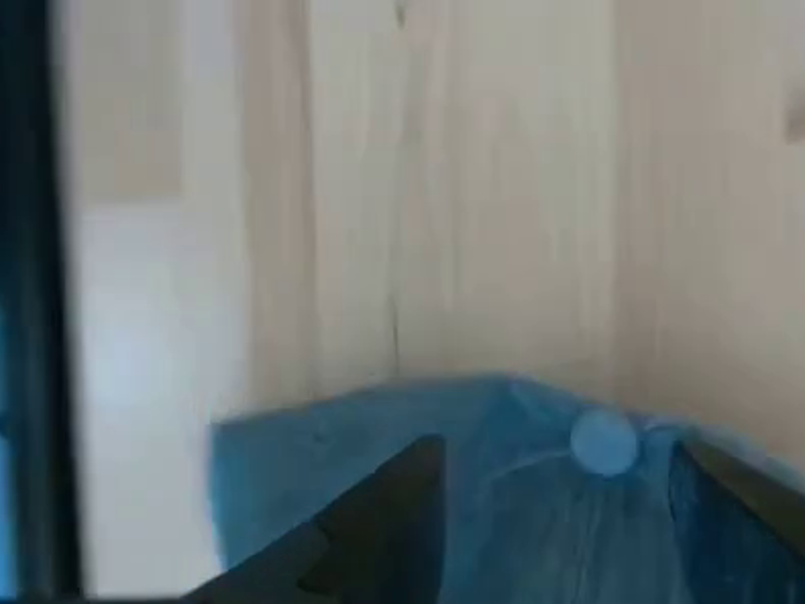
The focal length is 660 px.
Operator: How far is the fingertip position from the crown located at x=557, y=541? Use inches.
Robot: It measures 2.9 in.
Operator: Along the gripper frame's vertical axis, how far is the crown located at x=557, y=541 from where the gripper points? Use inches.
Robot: Move the gripper 2.0 in down.
